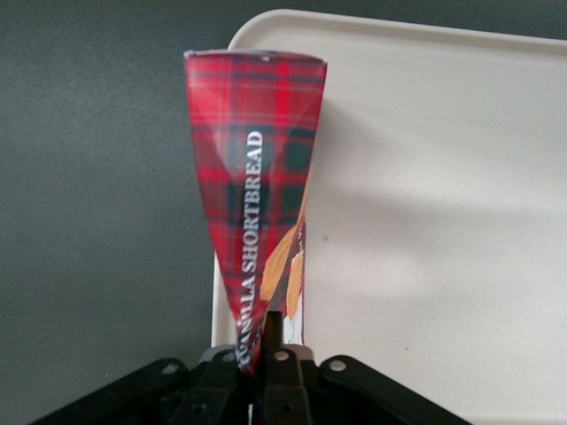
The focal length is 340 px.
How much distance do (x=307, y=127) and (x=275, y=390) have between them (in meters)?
0.070

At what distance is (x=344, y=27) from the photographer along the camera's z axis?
19.9 cm

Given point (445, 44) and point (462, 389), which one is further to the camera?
point (462, 389)

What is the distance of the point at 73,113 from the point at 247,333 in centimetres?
17.9

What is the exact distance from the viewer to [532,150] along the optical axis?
22.1cm

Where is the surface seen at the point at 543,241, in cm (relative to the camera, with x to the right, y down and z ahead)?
(17.6, 1.6, 23.3)

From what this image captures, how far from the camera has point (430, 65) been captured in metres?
0.207

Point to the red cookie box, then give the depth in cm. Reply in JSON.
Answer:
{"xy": [257, 187], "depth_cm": 9.0}

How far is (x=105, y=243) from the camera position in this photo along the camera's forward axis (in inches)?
8.56

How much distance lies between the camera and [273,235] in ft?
0.311

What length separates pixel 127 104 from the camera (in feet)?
0.665

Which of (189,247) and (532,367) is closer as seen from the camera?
(189,247)

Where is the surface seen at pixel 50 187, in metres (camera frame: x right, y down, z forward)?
(-0.144, -0.018, 0.209)

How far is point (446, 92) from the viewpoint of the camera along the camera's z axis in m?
0.211

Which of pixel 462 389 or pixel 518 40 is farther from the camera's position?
pixel 462 389

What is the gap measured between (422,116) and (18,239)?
0.864ft

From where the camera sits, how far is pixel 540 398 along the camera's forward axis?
0.839 ft

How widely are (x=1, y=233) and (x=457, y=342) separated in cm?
31.0
